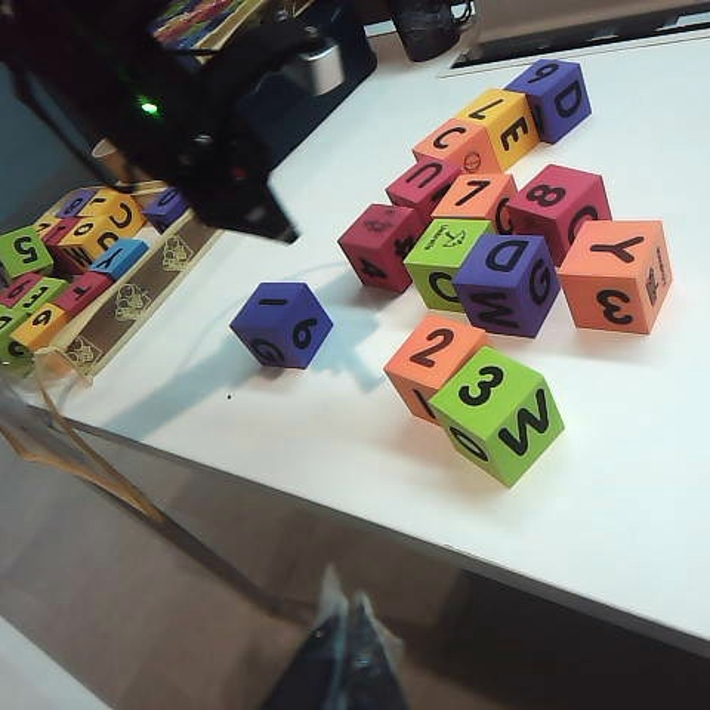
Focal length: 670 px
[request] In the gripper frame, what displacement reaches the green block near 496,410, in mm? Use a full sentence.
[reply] The fingertips will meet the green block near 496,410 after a gripper-frame move of 51 mm right, 139 mm down and 238 mm forward.
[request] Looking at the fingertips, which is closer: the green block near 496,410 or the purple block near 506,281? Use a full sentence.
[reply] Given the green block near 496,410 and the purple block near 506,281, the closer one to the gripper is the green block.
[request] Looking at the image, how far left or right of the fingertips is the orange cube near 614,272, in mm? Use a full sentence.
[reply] For the fingers to line up with the orange cube near 614,272, the hand should shift 125 mm right.
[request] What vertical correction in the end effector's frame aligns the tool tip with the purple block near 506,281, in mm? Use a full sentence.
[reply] In the gripper frame, the vertical correction needed to align with the purple block near 506,281 is 108 mm down.
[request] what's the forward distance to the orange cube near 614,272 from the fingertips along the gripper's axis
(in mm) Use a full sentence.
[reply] Measured along the approach axis, the fingertips are short of the orange cube near 614,272 by 311 mm.
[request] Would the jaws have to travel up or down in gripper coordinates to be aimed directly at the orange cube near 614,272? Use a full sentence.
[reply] In gripper coordinates, the vertical direction toward the orange cube near 614,272 is down.
